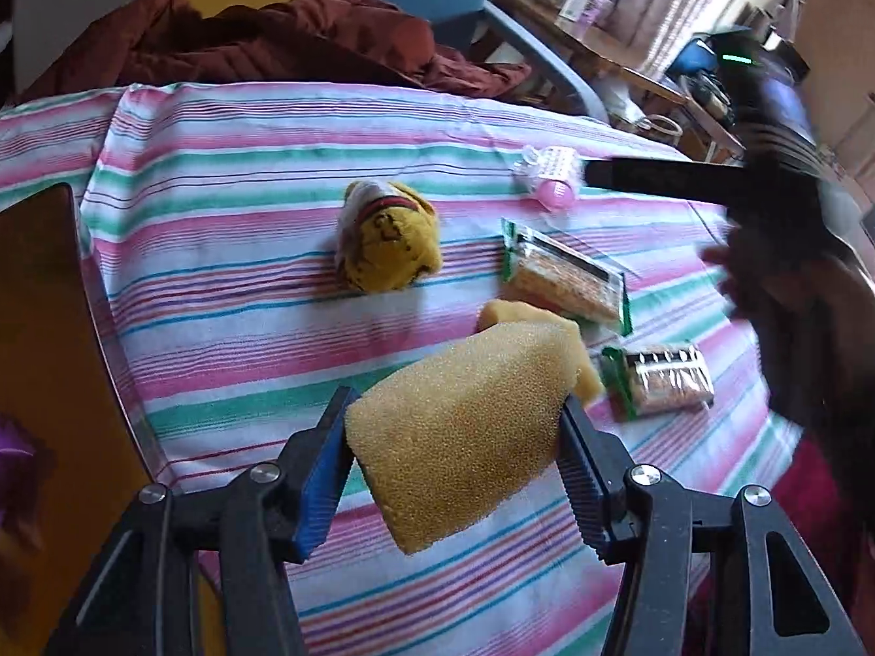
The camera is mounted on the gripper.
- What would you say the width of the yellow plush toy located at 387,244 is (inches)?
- Just about 2.2 in.
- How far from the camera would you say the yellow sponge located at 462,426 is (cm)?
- 9.8 cm, roughly.
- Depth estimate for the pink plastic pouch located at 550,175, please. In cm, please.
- About 33.2 cm.
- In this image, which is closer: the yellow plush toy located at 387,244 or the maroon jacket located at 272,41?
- The yellow plush toy is closer to the camera.
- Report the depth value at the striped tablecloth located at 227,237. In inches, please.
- Roughly 8.3 in.
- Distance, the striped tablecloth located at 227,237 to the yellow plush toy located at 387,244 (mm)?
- Around 102 mm, point to point.
